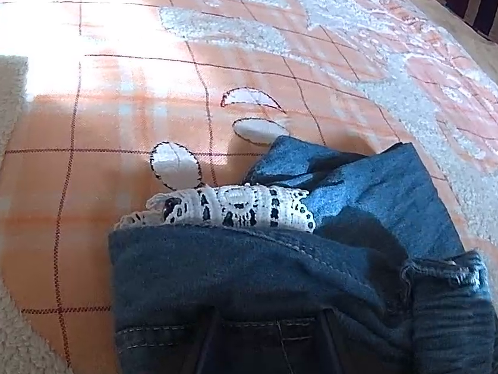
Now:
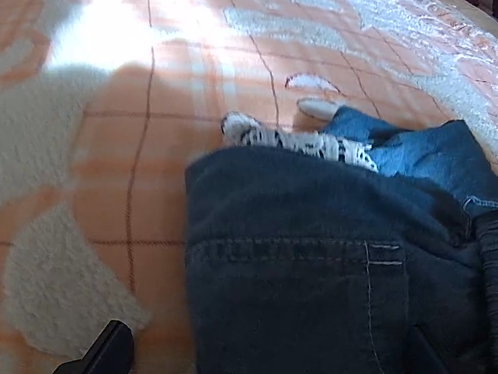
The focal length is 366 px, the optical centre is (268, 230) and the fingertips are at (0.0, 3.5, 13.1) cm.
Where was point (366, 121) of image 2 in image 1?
[306, 150]
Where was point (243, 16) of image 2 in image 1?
[181, 18]
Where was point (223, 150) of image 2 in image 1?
[146, 228]
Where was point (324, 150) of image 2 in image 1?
[255, 208]
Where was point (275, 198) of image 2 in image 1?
[200, 283]
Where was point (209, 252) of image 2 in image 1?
[137, 339]
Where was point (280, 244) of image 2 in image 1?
[206, 332]
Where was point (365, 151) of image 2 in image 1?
[301, 200]
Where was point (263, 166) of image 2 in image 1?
[187, 250]
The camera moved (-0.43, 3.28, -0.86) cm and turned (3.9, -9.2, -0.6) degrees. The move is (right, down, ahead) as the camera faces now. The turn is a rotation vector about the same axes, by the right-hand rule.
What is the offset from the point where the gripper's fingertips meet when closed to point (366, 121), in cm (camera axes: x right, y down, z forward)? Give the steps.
In image 1: (306, 150)
Lens distortion: too large to triangulate
Depth: about 19.5 cm
Right of the camera: about 5.5 cm
Down from the camera: about -6.2 cm
Offset = (right, down, depth) - fingertips = (5.5, -6.2, 19.5) - (0.0, 3.5, 13.1) = (5.5, -9.7, 6.4) cm
Between the fingers? no
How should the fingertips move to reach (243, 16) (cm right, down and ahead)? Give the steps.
In image 1: (181, 18)
Lens distortion: large, but it mostly cancels out here
With the camera's turn undone = (181, 18) rotated by (-3.9, 9.2, 0.6) degrees = (245, 54)
Parallax in y = 54 - 16 = 38 px
Pixels from centre = 54 - 230 = -176 px
Depth = (focal length * move down - pixels from centre * move ahead) / parallax = (366 * 3.28 - (-176) * (-0.86)) / 38 = (1200.48 - 151.36) / 38 = 1049.12 / 38 = 27.6 cm
Right of the camera: about -2.1 cm
Down from the camera: about -18.3 cm
Offset = (right, down, depth) - fingertips = (-2.1, -18.3, 27.6) - (0.0, 3.5, 13.1) = (-2.1, -21.8, 14.5) cm
Between the fingers? no
